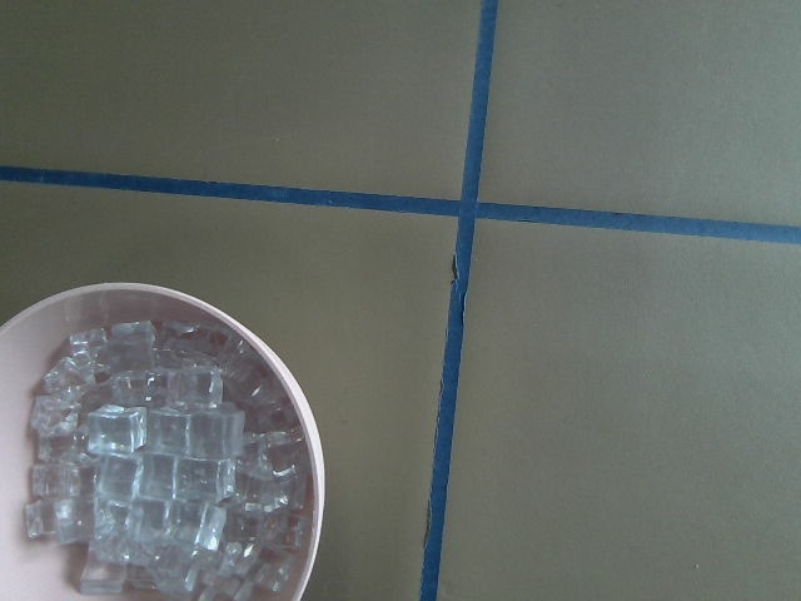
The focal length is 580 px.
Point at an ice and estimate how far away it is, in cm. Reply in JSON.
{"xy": [118, 428], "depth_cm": 31.6}
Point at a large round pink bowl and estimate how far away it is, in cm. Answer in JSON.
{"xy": [38, 570], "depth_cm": 32.4}
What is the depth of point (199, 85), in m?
0.387
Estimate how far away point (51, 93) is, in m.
0.399
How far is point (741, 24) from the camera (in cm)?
34.9
